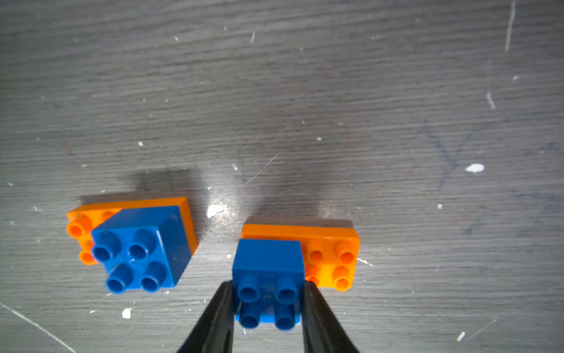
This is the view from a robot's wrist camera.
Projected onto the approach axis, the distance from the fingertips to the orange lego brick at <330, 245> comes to 1.3 centimeters.
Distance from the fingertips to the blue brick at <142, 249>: 6.3 centimeters.
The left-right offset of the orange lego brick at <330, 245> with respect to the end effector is 2.8 centimeters to the right.
